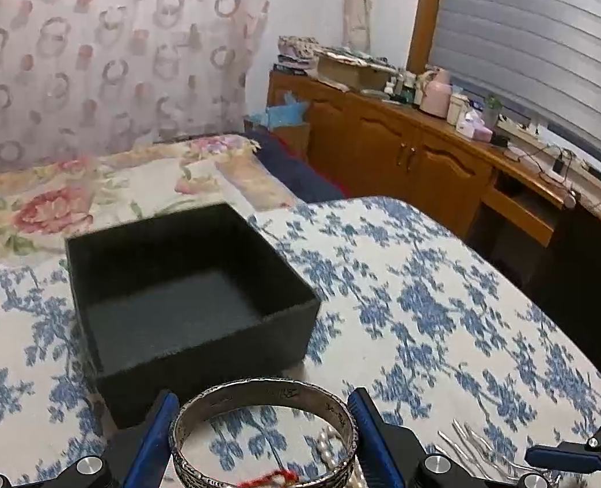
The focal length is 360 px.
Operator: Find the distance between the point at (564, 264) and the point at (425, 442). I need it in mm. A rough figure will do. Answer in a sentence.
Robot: Measured point to point, the point at (564, 264) and the point at (425, 442) are 715 mm apart.
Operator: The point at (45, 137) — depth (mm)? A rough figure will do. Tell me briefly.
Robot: The depth of the point at (45, 137) is 1498 mm.
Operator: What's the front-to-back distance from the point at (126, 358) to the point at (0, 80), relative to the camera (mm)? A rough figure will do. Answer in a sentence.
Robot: Relative to the camera, the point at (0, 80) is deeper than the point at (126, 358) by 967 mm.
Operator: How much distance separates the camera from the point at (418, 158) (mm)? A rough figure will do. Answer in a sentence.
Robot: The distance between the lens and the point at (418, 158) is 1442 mm.
